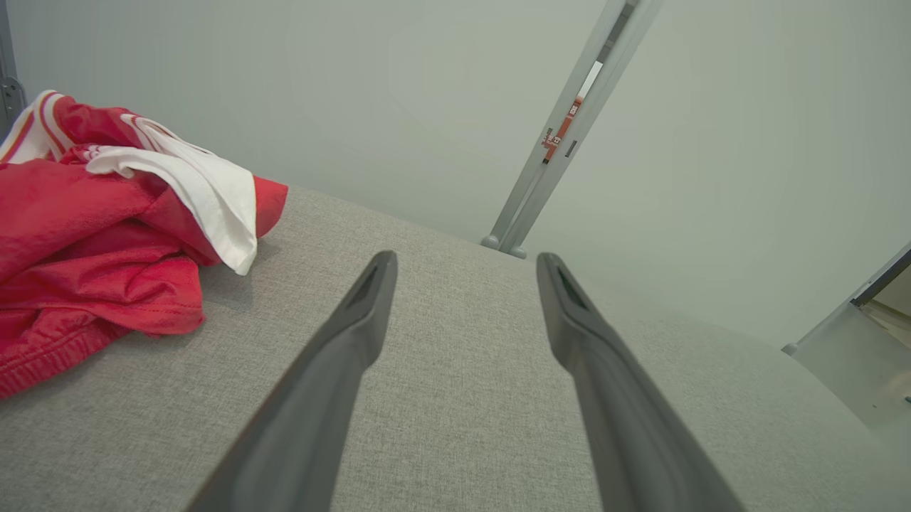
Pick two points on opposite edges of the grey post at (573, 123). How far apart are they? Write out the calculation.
Actual size ≈ 8.1 cm
Opposite edges: (552, 112), (589, 132)
Apparent size = sqrt((589 - 552)^2 + (132 - 112)^2) = 42 px
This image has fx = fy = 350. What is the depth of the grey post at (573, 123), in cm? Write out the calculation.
Depth = focal length * actual size / apparent size = 350 * 8.1 / 42 = 67.5 cm
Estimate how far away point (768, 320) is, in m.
0.921
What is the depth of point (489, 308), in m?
0.343
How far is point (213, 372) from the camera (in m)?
0.202
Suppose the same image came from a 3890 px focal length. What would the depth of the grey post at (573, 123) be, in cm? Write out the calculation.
Depth = focal length * actual size / apparent size = 3890 * 8.1 / 42 = 750.2 cm
